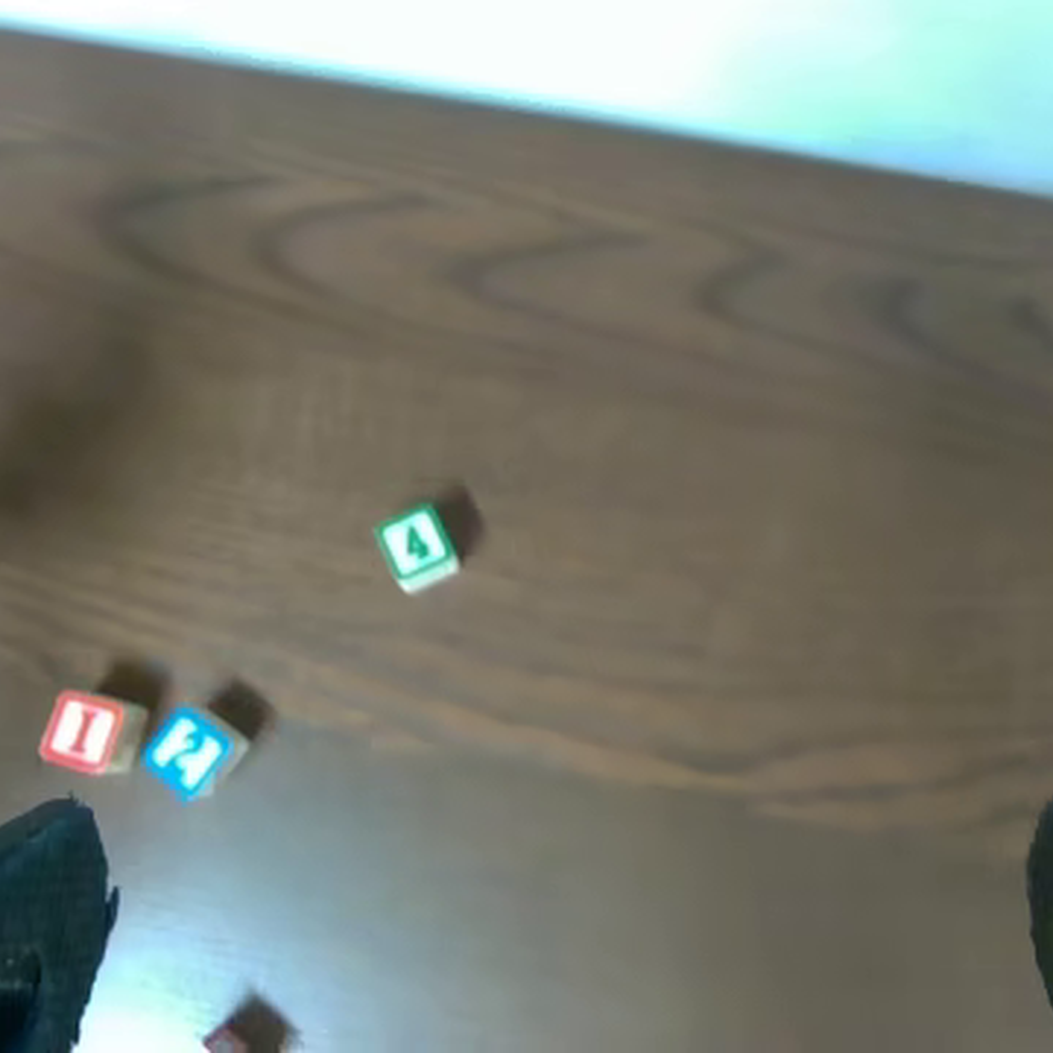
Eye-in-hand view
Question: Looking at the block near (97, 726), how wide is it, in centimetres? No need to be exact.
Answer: 4

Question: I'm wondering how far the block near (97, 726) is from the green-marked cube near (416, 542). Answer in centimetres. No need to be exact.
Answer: 16

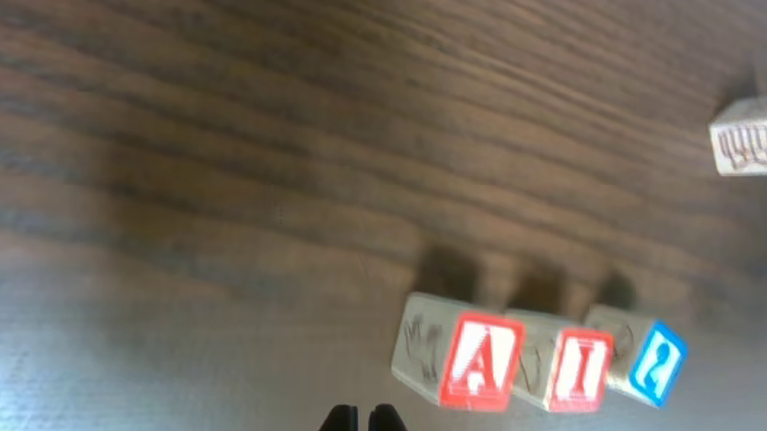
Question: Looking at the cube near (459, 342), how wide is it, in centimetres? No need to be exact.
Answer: 4

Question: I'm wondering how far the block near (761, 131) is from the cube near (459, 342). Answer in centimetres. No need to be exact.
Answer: 20

